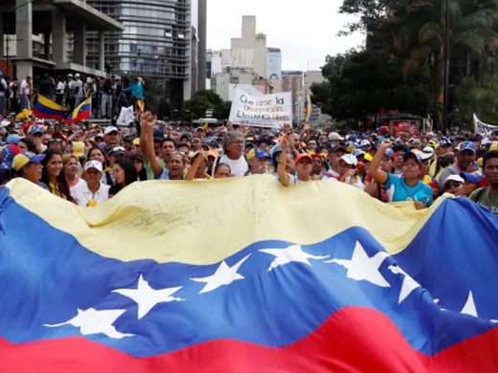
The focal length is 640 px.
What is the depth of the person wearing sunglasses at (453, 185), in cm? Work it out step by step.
Opposite edges: (444, 185), (464, 185)
Physical size: about 23.0 cm
Size in pixels = 464 - 444 = 20 px
Depth = focal length * physical size / size in pixels = 640 * 23.0 / 20 = 736.0 cm
